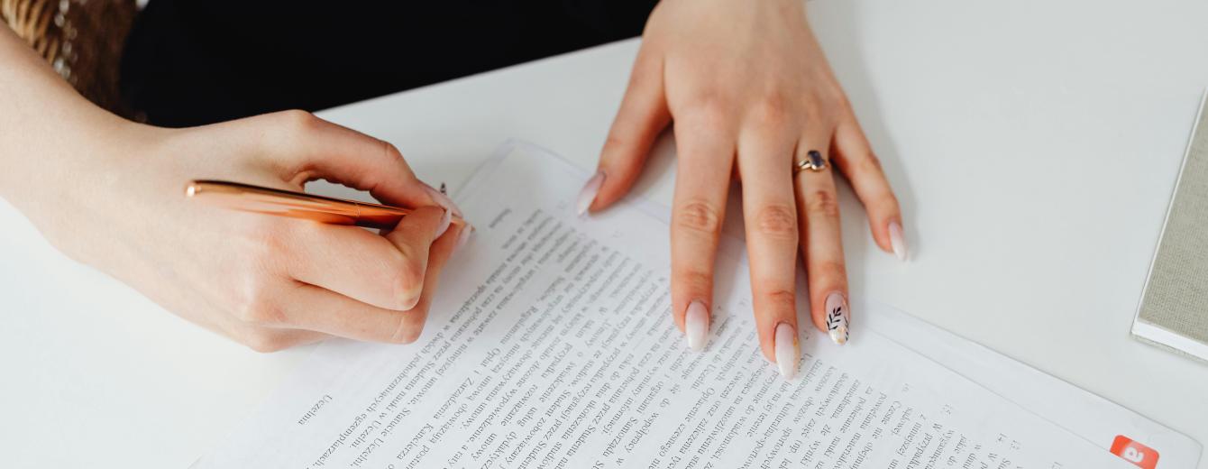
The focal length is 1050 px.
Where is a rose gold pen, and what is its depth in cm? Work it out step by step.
Pixel: (296, 205)
Endpoints: (185, 190), (462, 224)
Apparent size = sqrt((462 - 185)^2 + (224 - 190)^2) = 279 px
Physical size: about 12.3 cm
Depth = focal length * physical size / apparent size = 1050 * 12.3 / 279 = 46.3 cm
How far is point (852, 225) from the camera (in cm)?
60.8
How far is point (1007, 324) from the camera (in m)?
0.549
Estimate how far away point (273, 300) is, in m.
0.505
